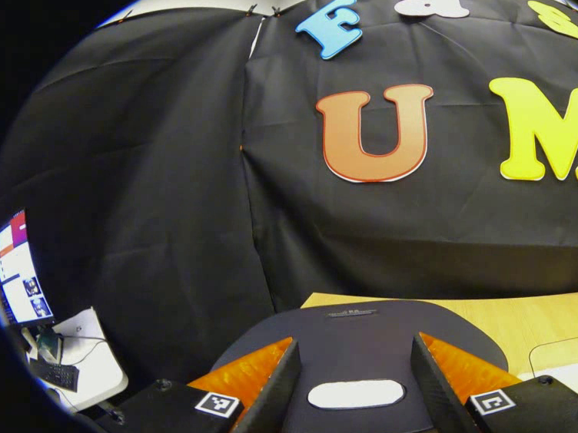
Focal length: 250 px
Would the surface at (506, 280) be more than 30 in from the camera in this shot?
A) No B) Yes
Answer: A) No
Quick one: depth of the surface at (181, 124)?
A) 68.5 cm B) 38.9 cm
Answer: A) 68.5 cm
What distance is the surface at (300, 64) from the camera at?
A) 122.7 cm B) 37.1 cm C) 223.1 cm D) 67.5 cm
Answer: D) 67.5 cm
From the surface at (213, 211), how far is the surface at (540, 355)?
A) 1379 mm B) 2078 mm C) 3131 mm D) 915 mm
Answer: D) 915 mm
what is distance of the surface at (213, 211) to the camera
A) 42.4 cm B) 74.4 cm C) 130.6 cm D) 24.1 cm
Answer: B) 74.4 cm
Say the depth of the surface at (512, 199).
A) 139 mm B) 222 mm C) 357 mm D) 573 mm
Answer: C) 357 mm
